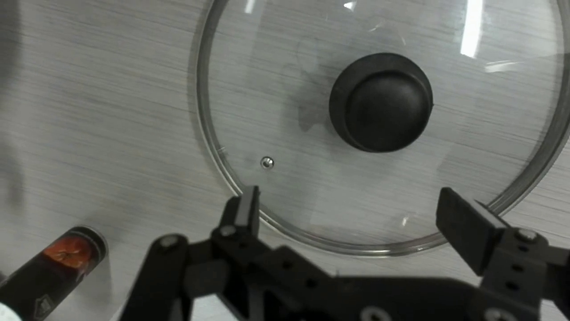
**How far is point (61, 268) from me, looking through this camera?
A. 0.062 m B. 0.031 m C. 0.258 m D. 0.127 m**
C. 0.258 m

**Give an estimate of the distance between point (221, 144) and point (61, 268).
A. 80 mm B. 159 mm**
B. 159 mm

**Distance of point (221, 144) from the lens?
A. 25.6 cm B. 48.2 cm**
A. 25.6 cm

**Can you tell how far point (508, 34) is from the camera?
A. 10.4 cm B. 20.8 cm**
B. 20.8 cm

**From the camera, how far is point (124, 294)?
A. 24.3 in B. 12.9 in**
B. 12.9 in

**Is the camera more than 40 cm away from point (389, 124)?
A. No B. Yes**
A. No

